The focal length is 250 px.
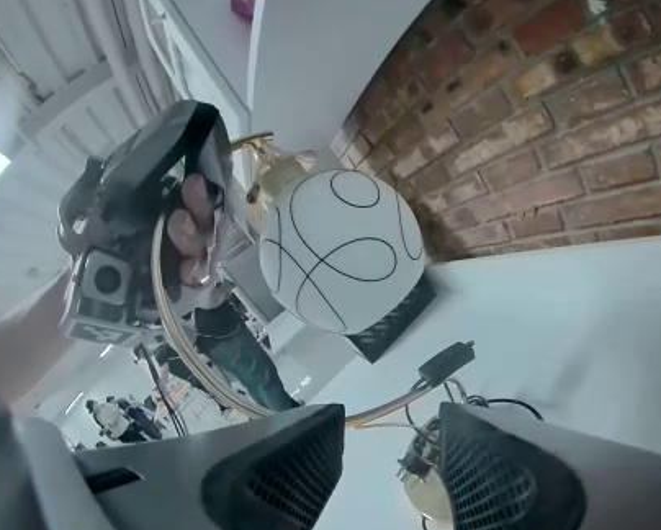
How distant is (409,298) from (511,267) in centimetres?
27.3

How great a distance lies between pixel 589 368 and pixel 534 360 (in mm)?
81

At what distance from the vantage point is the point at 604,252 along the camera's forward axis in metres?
0.215

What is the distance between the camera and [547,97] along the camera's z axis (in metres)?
0.238

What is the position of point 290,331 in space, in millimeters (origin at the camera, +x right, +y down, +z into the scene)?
(-259, 411, 1552)

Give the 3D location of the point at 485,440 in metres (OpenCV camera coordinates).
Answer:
(0.052, 0.063, 0.063)

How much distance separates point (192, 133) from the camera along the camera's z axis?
4.66 inches

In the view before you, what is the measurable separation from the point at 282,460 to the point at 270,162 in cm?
19.4

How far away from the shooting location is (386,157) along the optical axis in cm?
61.8

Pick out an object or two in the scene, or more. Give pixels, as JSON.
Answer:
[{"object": "cord", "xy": [445, 357]}]

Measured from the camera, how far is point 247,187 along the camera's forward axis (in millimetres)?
590

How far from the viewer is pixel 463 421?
80 mm

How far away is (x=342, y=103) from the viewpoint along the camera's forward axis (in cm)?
47.4

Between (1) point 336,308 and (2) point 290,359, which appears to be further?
(2) point 290,359

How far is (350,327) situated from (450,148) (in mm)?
455

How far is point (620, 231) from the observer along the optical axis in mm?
227

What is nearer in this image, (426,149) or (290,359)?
(426,149)

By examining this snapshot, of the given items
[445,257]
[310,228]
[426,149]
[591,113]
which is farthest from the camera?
[445,257]
